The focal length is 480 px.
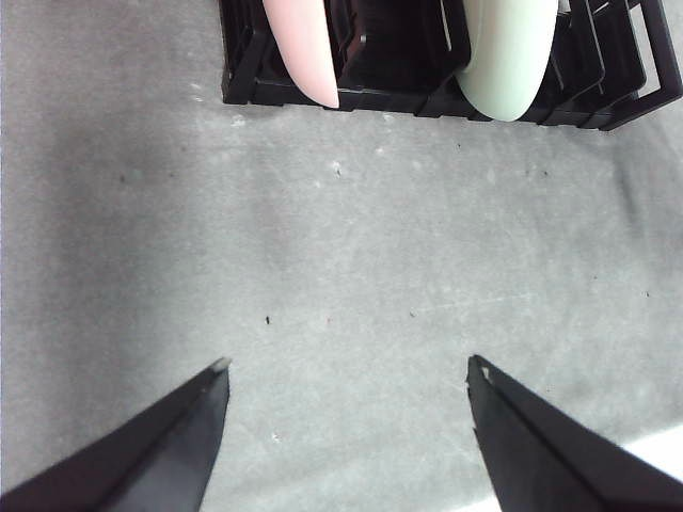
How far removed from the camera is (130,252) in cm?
29.1

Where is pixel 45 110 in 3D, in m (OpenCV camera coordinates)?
(-0.178, -0.086, 0.285)

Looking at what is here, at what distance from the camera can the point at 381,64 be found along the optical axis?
0.384 m

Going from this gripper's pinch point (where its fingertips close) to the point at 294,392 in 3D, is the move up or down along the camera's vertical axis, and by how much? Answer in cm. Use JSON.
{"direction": "down", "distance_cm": 5.9}

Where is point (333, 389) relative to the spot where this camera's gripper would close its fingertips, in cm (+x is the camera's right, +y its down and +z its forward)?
(-1.2, 6.1, 20.6)

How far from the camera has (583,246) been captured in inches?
18.09

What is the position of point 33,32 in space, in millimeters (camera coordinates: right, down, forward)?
(-189, -135, 290)

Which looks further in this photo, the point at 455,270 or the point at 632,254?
the point at 632,254

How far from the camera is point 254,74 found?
30.7cm

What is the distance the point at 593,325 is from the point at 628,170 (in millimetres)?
181

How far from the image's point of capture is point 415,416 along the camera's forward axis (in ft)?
1.153

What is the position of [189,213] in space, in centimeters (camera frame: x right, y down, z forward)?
(-10.2, -2.7, 31.0)

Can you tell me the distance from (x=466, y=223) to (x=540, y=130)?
0.139 meters

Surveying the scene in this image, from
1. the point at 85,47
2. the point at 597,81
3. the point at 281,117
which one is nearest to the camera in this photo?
the point at 85,47

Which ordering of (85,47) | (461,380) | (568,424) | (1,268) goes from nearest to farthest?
(568,424) < (1,268) < (85,47) < (461,380)

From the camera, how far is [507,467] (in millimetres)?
98

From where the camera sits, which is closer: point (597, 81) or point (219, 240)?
point (219, 240)

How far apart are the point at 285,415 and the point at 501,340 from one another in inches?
7.43

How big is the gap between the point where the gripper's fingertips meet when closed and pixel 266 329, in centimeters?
20.2

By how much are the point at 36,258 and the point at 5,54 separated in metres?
0.122

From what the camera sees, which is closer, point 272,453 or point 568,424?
point 568,424

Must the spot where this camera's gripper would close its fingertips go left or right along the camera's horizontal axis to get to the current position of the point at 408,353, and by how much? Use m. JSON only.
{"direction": "right", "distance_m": 0.042}

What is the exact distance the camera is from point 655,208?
1.700 ft

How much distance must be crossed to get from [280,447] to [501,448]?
0.770 ft

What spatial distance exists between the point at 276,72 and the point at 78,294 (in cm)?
18.5

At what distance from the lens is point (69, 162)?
285mm

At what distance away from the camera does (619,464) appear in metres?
0.075
